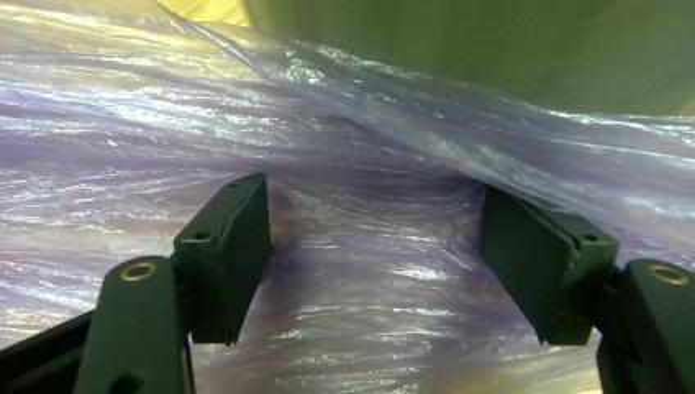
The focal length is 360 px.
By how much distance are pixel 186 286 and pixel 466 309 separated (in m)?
0.089

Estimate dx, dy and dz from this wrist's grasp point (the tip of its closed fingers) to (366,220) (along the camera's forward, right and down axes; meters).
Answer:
(0.004, -0.003, 0.000)

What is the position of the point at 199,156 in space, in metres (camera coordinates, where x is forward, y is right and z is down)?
(0.110, -0.046, -0.013)

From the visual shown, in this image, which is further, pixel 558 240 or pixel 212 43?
pixel 212 43

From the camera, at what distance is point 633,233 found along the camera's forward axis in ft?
0.349

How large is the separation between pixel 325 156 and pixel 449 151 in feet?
0.122

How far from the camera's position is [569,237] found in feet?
0.240

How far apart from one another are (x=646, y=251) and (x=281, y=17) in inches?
5.54

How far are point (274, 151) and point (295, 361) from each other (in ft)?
0.230

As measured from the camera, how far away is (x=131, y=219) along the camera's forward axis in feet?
0.378

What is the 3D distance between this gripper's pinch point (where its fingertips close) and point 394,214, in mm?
7

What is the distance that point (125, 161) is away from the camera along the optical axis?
4.40 inches

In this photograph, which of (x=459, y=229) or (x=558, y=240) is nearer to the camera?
(x=558, y=240)

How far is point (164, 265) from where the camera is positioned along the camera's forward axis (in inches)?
2.78

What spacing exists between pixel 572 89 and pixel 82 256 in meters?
0.171

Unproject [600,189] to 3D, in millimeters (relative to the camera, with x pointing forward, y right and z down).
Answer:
(103, 74, -2)

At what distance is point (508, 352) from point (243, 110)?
0.119 metres

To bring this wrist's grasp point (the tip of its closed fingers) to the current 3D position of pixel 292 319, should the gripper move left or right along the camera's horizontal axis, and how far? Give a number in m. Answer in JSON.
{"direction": "left", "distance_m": 0.028}

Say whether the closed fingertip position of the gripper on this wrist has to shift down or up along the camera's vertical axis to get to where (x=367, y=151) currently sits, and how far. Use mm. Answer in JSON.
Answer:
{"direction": "up", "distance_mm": 21}

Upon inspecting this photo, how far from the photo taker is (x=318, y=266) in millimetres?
120

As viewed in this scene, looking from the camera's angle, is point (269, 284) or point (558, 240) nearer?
point (558, 240)

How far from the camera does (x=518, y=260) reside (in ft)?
0.290

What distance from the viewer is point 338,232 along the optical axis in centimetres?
11.8

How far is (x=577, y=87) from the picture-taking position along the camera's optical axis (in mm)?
118

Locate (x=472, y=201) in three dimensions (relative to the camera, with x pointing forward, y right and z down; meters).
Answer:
(0.115, 0.041, 0.001)
